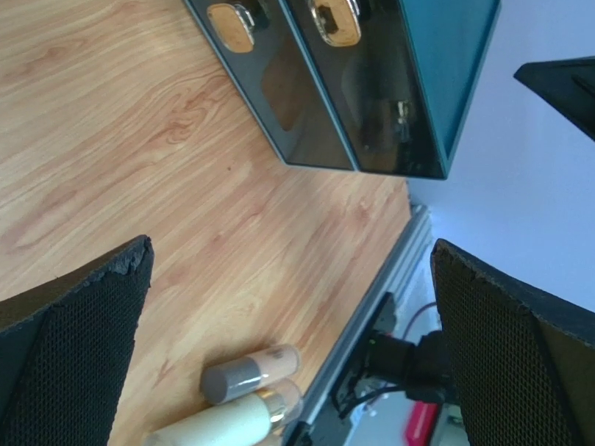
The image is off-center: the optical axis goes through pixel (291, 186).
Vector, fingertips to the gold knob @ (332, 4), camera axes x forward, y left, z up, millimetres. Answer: (131, -25, 126)
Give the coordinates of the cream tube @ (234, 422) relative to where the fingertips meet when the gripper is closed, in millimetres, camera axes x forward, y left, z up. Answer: (236, 46, -173)
